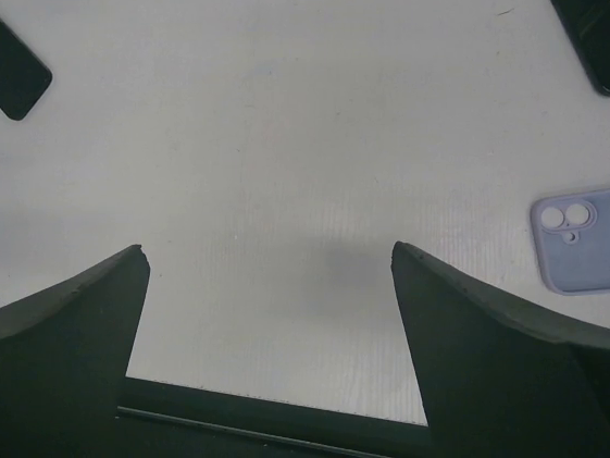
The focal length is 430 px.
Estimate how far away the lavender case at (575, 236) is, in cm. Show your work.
Physical size ≈ 7.7 cm
Edges: (575, 194), (575, 294)
Size in pixels = 294 - 194 = 100 px
Distance = focal length · physical size / size in pixels = 430 · 7.7 / 100 = 33.1 cm
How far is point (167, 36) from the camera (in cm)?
43.5
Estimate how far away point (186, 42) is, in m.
0.43
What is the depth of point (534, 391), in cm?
6.9
